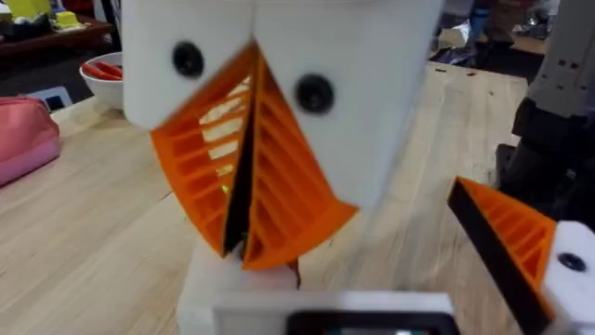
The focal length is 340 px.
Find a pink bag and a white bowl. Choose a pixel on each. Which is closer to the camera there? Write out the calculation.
Pink bag: pixel (23, 135), depth ~ 43.5 cm
White bowl: pixel (103, 78), depth ~ 57.0 cm
Depths: 43.5 < 57.0
Closer: pink bag
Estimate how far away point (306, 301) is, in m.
0.09
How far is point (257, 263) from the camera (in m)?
0.15
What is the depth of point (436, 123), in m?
0.61
